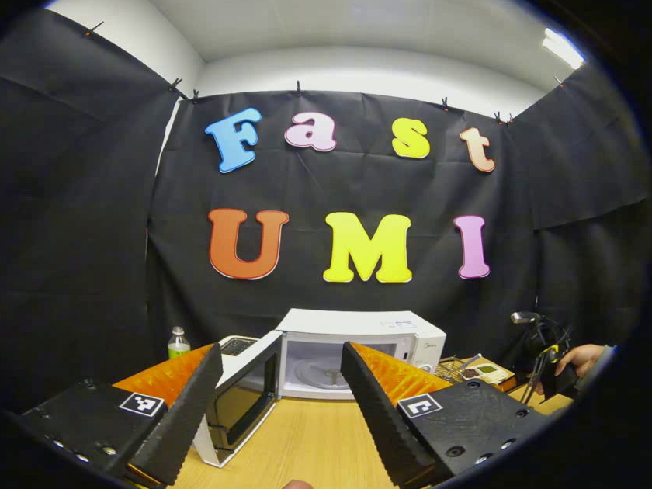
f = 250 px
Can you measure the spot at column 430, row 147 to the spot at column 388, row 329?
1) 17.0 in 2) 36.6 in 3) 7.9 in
2)

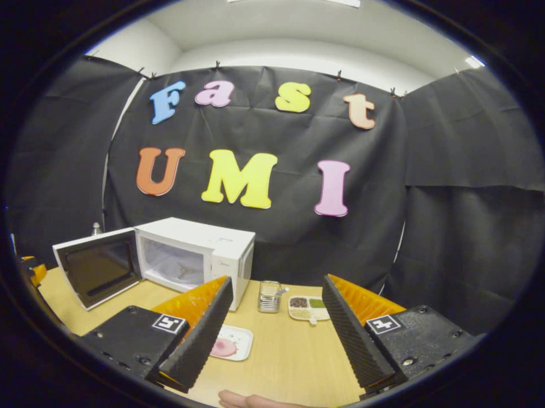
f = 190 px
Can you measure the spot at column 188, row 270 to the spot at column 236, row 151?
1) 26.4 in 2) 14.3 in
1)

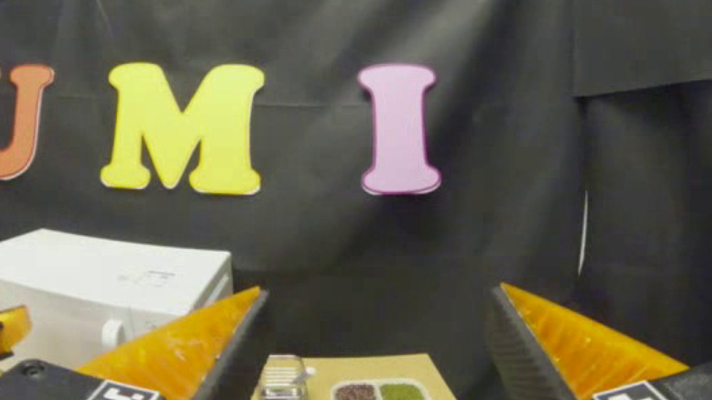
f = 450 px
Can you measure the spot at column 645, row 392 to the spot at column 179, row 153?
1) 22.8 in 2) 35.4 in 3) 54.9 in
2)

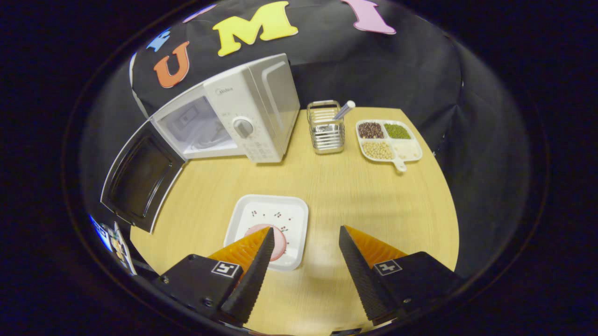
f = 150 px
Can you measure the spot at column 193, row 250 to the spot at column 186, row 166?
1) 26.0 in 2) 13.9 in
2)

